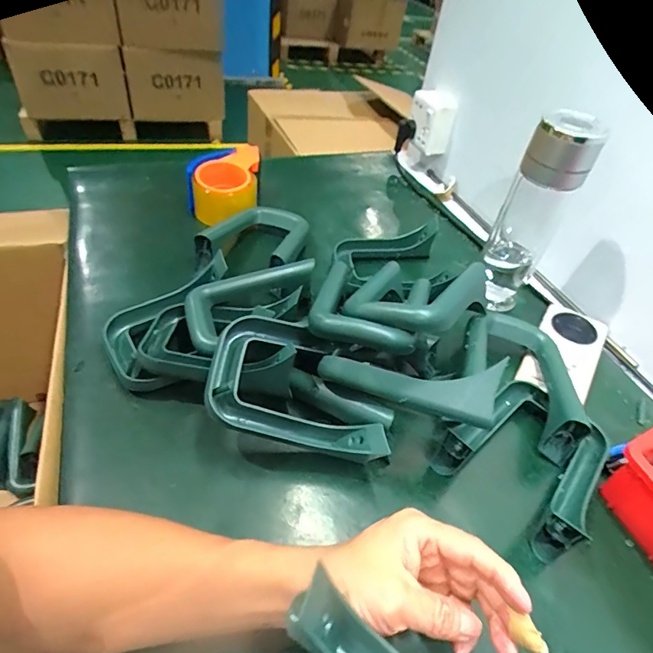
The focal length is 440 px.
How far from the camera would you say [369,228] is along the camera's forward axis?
31.02 inches

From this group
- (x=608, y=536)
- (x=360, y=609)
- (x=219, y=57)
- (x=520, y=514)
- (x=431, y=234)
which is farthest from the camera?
(x=219, y=57)

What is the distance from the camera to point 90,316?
50.4 cm

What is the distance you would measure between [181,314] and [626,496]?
18.53 inches

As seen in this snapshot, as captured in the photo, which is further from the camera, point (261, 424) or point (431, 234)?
point (431, 234)

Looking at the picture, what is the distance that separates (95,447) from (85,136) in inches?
83.41

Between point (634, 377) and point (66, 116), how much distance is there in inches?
93.57

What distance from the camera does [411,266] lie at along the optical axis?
650mm

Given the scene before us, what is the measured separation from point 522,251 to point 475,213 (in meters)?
0.253

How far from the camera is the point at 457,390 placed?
1.188 ft

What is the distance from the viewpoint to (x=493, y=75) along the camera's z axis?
0.742m

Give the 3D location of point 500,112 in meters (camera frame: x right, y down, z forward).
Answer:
(0.302, -0.371, 0.756)

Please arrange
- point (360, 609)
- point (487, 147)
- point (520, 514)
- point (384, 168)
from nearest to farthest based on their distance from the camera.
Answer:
point (360, 609) < point (520, 514) < point (487, 147) < point (384, 168)

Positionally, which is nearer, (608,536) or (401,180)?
(608,536)

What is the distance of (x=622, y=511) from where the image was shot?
39.1 cm

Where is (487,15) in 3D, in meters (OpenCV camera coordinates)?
(0.260, -0.503, 0.706)

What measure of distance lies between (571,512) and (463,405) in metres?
0.153

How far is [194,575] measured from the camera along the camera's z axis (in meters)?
0.273

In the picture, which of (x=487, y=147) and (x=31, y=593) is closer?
(x=31, y=593)

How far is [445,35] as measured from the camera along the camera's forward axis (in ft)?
2.481

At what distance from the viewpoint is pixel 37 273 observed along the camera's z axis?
61.5 centimetres

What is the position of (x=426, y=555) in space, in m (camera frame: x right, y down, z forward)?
(0.063, 0.144, 0.274)

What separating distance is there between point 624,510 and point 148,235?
713 millimetres
